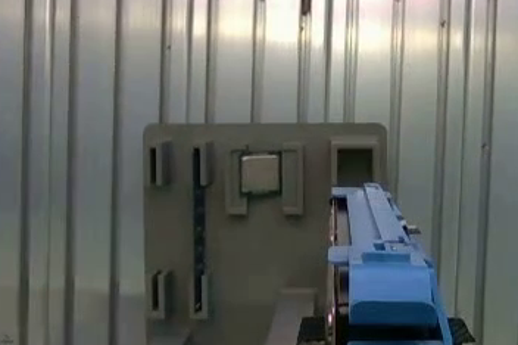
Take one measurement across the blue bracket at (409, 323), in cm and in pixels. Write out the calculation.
Physical span ≈ 2.1 cm
Endpoints: (350, 329), (447, 320)
Span in the image = √((447 - 350)² + (329 - 320)²) = 97 px
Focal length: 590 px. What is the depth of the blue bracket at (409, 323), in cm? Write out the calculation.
Distance from the camera = focal length · physical span / span in the image = 590 · 2.1 / 97 = 12.8 cm
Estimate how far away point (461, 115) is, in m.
0.505
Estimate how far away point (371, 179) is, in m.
0.470
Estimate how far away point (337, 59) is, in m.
0.503
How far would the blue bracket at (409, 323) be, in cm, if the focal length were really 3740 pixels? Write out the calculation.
Distance from the camera = focal length · physical span / span in the image = 3740 · 2.1 / 97 = 81.0 cm
